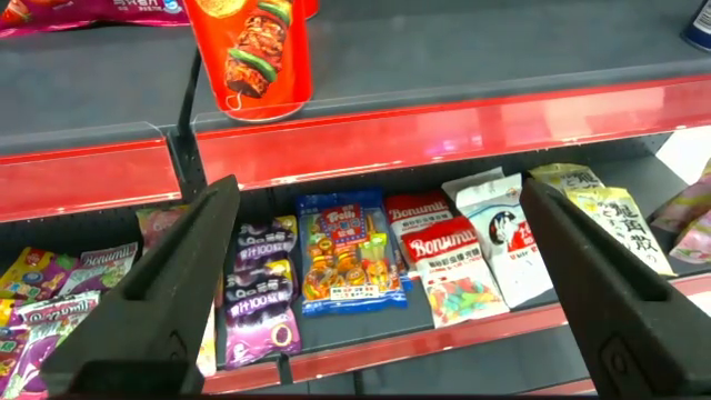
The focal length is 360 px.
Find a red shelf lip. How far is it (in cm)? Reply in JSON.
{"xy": [58, 182], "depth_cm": 21.9}
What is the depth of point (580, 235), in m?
0.10
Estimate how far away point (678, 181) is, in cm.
75.7
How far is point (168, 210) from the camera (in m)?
0.67
